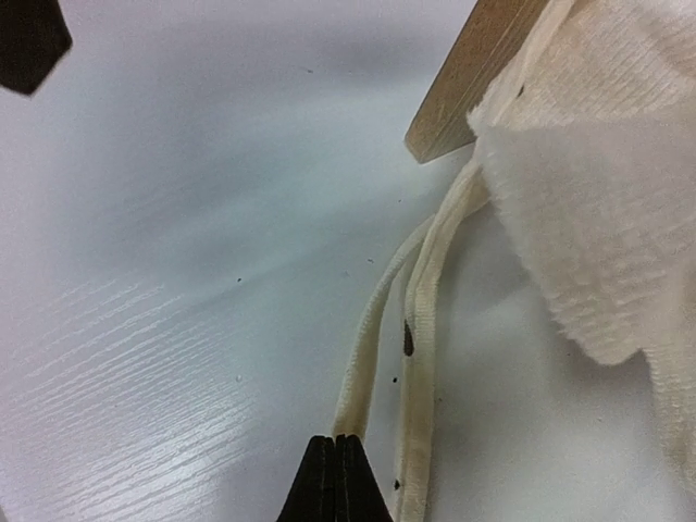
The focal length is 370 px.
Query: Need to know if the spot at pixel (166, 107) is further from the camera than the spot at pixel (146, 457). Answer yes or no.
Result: Yes.
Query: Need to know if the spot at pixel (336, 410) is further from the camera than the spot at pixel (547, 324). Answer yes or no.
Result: No.
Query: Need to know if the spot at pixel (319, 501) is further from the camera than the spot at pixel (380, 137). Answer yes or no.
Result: No.
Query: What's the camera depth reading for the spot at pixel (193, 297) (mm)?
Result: ~123 mm.
